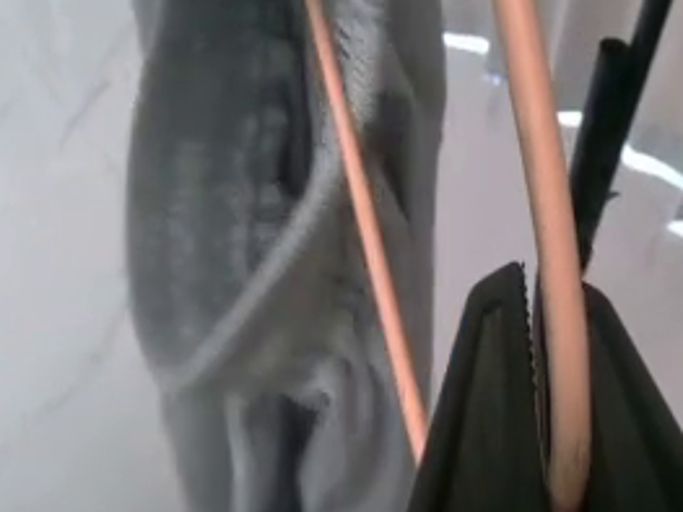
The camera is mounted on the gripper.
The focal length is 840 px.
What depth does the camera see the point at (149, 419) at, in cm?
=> Somewhere near 129.4 cm.
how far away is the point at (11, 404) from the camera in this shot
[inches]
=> 51.6 in from the camera.
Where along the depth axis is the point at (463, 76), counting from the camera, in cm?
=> Looks like 185.6 cm.
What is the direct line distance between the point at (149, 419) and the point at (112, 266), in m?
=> My estimate is 0.318 m.
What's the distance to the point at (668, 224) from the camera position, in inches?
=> 61.6 in from the camera.
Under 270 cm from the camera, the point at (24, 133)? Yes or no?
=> yes
